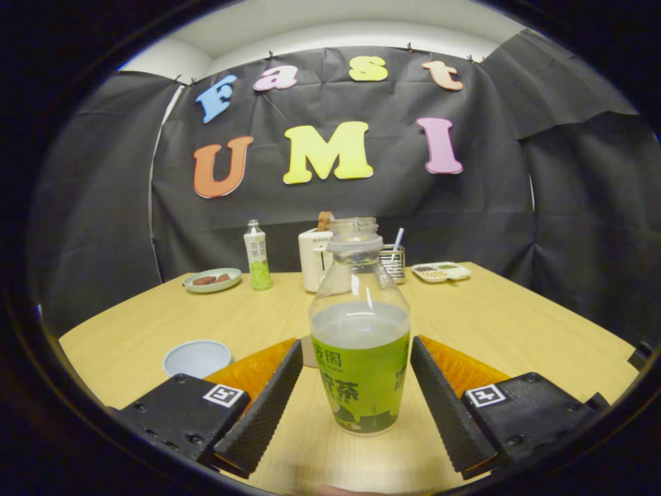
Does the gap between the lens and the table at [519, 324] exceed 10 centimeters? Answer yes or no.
Yes
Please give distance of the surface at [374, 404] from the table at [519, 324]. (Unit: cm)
32.2 centimeters
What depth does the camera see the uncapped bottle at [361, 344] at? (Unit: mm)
101 millimeters
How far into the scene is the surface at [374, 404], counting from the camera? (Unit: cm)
10.3 centimeters
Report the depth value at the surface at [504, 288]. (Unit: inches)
16.5 inches
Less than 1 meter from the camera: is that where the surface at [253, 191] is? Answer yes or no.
Yes
